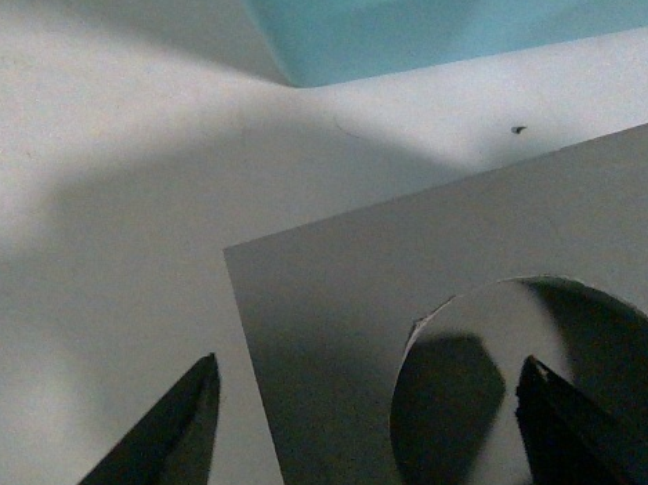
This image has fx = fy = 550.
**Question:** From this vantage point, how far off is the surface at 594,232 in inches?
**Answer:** about 3.8 inches

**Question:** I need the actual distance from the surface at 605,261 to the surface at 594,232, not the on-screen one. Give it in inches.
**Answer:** about 0.2 inches

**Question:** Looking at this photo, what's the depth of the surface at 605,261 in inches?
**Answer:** about 3.7 inches

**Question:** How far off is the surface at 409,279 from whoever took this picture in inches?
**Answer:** about 3.8 inches

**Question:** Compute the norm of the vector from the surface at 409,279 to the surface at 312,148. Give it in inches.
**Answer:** about 3.8 inches

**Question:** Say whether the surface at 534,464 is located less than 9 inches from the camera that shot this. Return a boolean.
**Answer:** true

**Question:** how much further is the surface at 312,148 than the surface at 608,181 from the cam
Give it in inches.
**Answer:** about 3.4 inches

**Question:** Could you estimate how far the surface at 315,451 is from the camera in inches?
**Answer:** about 3.7 inches

